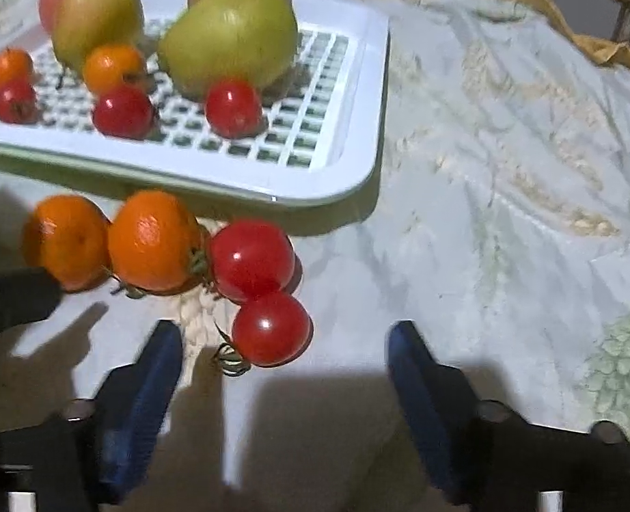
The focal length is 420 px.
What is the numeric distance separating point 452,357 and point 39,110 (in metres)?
0.278

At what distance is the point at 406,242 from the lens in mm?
186

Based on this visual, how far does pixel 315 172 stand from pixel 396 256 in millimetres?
51

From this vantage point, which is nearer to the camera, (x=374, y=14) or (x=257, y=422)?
(x=257, y=422)

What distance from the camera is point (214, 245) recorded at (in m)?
0.148

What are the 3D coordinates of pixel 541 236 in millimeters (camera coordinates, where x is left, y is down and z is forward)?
(-117, -8, 194)

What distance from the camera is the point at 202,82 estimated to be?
21.1cm

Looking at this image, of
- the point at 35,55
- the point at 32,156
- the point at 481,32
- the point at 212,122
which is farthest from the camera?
the point at 481,32

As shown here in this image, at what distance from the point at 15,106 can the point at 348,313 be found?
0.226 meters

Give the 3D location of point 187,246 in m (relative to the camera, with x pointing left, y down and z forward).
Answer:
(0.046, -0.003, 0.149)

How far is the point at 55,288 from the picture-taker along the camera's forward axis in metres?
0.123

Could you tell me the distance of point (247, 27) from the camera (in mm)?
194

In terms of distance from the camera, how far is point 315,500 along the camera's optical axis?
0.116 meters

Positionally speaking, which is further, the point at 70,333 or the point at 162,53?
the point at 162,53

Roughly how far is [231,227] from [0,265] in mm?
116

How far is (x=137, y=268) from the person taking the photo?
145mm

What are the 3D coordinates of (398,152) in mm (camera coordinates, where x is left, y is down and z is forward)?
(-47, -57, 227)

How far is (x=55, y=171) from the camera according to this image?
194 millimetres

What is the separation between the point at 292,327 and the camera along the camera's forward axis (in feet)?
0.460

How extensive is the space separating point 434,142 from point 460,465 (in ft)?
0.651

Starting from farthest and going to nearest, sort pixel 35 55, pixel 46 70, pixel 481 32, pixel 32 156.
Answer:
pixel 481 32
pixel 35 55
pixel 46 70
pixel 32 156

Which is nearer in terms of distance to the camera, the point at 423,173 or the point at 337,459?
the point at 337,459

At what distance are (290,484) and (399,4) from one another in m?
0.439
